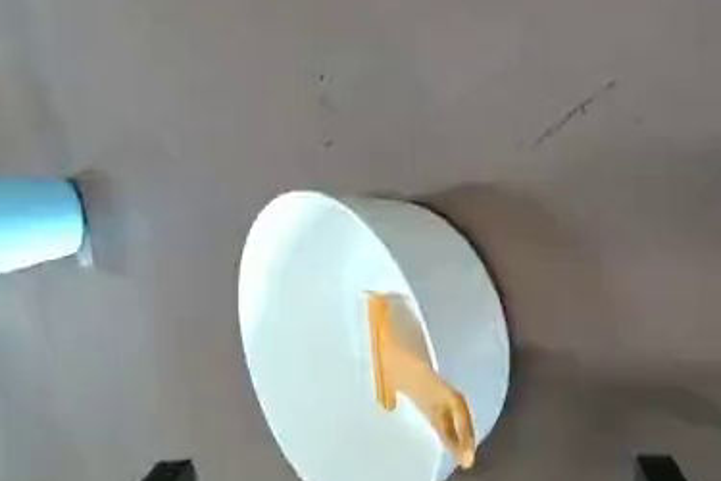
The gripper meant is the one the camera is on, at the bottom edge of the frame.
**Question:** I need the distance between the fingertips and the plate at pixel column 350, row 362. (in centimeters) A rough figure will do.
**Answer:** roughly 16 cm

